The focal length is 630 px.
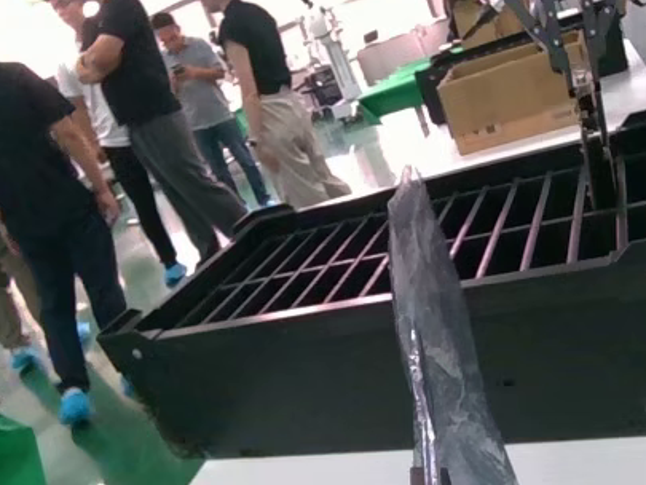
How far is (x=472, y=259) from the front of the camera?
59.9 cm

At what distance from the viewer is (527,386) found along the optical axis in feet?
1.562

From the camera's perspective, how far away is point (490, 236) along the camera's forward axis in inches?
23.21

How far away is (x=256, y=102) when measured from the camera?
2.801 meters

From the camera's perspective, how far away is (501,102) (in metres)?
1.312

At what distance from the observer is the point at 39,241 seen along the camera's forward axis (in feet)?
8.511

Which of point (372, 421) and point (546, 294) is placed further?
point (372, 421)

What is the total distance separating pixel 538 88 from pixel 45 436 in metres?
2.340

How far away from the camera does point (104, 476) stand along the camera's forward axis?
2.164 meters

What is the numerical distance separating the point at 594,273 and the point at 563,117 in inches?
38.46

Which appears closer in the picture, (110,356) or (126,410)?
(110,356)

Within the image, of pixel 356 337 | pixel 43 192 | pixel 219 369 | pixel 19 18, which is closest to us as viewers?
pixel 356 337

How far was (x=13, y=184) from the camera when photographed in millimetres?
2505

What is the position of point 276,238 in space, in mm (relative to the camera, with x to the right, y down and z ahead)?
(-62, -5, 880)

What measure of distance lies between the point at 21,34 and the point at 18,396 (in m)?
4.714

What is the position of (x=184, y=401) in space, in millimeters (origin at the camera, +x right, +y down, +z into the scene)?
(-138, 160, 642)

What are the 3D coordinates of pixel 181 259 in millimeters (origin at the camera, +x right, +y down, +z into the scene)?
(-921, 112, 4220)

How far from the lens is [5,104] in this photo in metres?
2.412

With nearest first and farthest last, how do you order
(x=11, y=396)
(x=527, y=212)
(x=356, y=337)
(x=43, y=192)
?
(x=356, y=337), (x=527, y=212), (x=43, y=192), (x=11, y=396)

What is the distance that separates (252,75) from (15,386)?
195.9 cm

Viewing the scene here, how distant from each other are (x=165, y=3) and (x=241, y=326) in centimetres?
685.3

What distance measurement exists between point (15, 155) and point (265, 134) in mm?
981

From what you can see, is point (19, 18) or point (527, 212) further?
point (19, 18)
